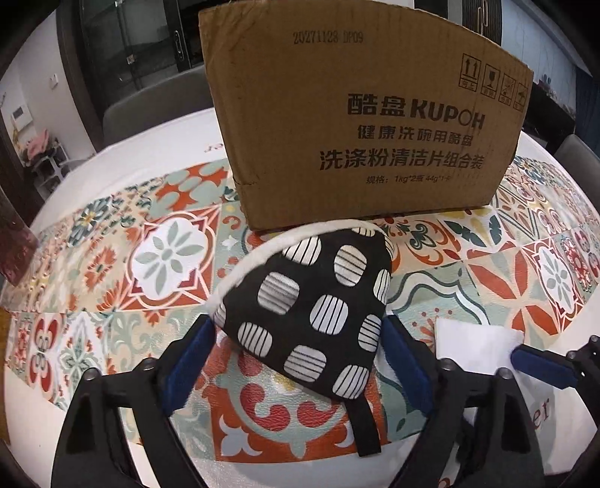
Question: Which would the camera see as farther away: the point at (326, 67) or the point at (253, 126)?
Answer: point at (253, 126)

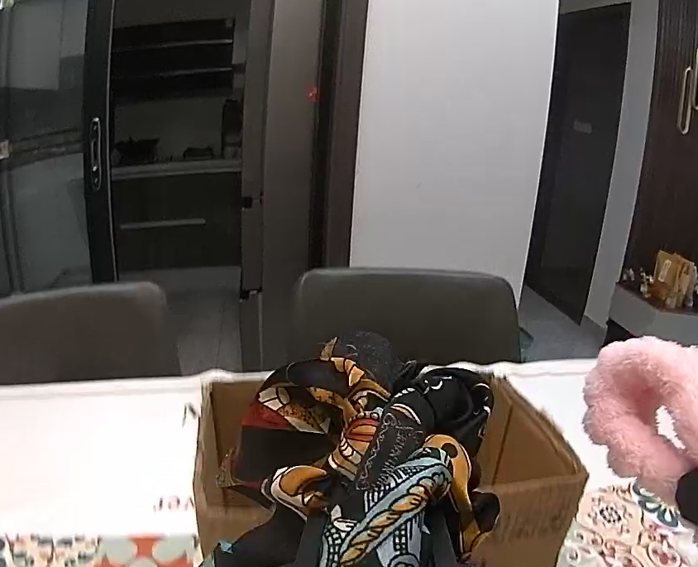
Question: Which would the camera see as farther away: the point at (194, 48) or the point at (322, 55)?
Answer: point at (194, 48)

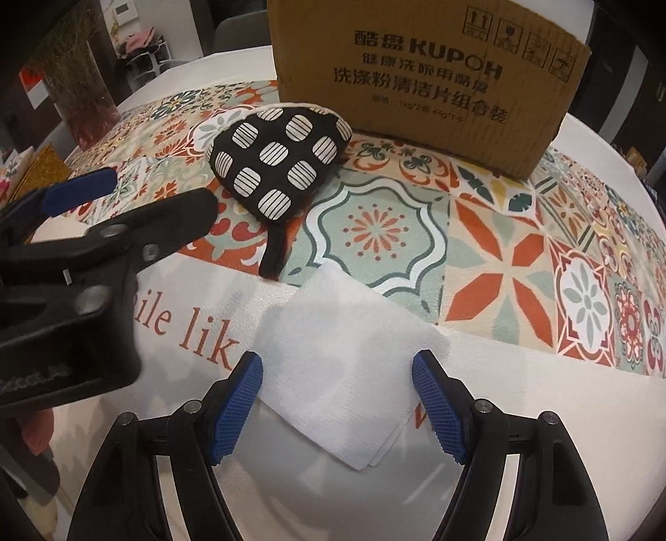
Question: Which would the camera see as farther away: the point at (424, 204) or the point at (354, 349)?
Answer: point at (424, 204)

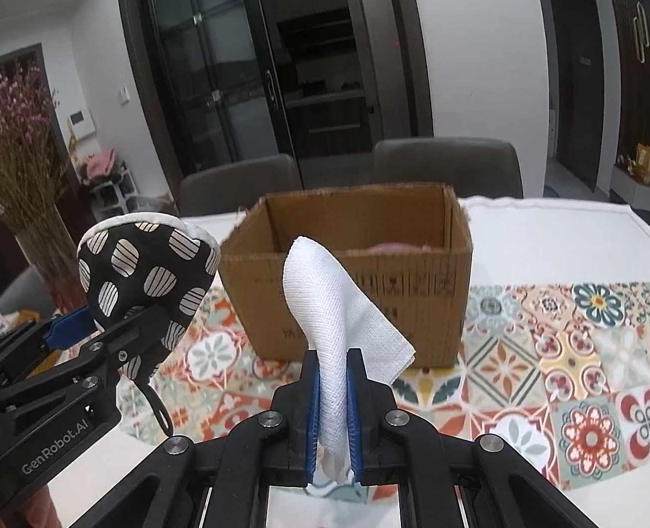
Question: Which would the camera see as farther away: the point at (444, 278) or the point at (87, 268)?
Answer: point at (444, 278)

